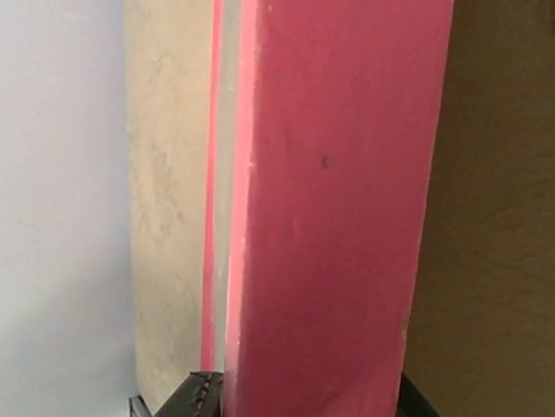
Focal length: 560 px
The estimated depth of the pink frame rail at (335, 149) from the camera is 6.9 centimeters.
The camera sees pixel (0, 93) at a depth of 73.0 centimeters.
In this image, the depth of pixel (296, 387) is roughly 7.3 centimeters.
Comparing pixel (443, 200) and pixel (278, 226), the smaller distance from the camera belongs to pixel (278, 226).
